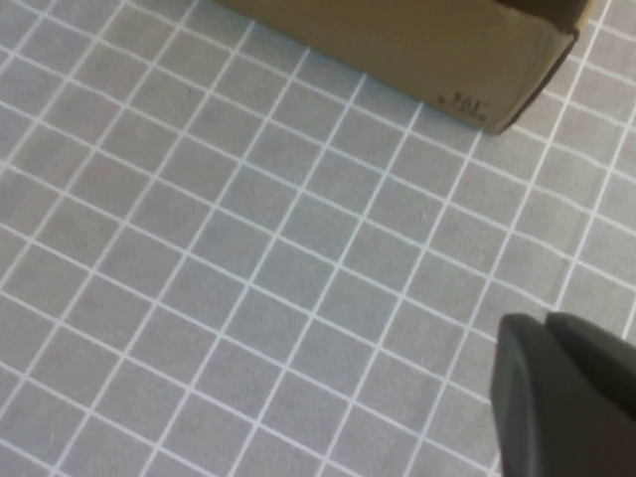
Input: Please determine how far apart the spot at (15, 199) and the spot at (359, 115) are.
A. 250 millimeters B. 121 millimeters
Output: A
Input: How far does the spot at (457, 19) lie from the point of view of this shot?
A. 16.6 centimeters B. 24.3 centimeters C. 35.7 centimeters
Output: C
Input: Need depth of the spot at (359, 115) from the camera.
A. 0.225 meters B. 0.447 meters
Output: B
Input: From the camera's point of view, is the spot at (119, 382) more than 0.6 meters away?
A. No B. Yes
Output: A
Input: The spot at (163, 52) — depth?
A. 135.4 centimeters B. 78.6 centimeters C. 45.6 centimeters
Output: C
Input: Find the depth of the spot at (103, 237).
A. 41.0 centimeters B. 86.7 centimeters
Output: A
